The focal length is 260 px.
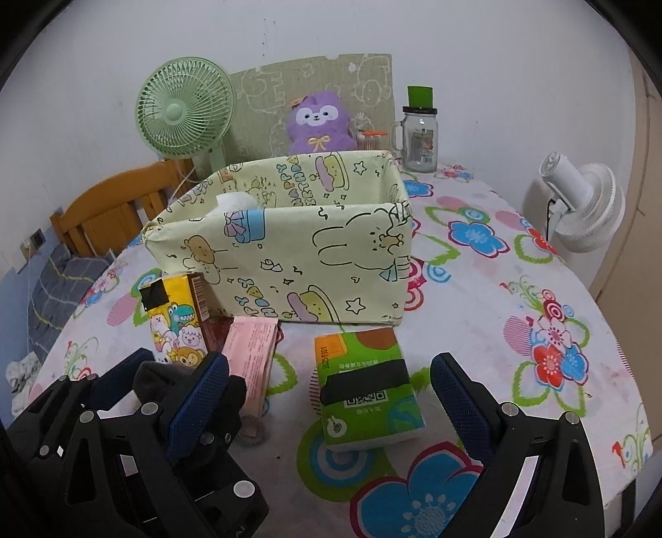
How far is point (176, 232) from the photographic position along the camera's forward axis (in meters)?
0.148

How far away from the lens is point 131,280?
288 millimetres

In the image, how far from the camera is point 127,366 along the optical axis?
11.5 centimetres

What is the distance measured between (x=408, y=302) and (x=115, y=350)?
0.977 ft

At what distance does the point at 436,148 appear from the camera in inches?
16.87

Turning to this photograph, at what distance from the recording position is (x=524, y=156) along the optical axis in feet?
1.678

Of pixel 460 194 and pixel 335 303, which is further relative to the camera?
pixel 460 194

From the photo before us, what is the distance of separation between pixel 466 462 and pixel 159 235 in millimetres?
247

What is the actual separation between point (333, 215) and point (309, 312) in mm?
81

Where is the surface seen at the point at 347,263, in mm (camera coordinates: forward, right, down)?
(153, 11, -12)

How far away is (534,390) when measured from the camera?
12.5 cm

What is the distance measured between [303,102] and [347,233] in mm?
502

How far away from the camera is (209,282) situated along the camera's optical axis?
0.588ft

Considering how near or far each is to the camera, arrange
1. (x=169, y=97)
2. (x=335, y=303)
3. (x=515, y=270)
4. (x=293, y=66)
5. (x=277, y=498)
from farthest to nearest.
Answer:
(x=293, y=66), (x=169, y=97), (x=515, y=270), (x=335, y=303), (x=277, y=498)

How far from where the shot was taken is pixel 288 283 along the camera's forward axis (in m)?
0.170

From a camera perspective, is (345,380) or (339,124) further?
(339,124)

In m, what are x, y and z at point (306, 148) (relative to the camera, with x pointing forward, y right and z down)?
(0.462, -0.045, -0.272)

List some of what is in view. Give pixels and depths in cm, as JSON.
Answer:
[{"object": "floral tablecloth", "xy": [497, 257], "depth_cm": 23.8}, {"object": "glossy green tissue pack", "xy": [368, 397], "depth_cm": 12.5}, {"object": "paper-wrapped box", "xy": [306, 257], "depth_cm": 15.3}]
